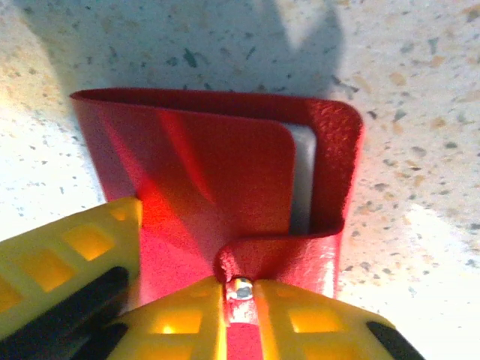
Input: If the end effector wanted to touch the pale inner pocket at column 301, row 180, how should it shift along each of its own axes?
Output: right: 1.3 cm / up: 4.1 cm / back: 0.3 cm
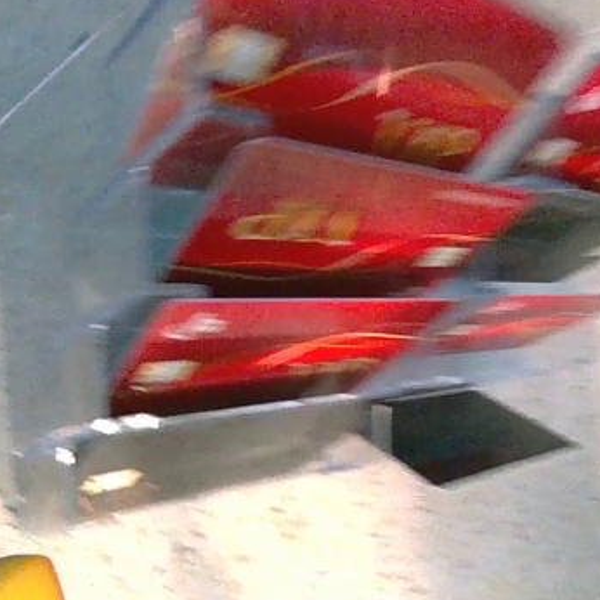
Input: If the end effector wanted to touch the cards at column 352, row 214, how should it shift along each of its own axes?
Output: left: 0.9 cm / up: 3.3 cm / forward: 7.3 cm
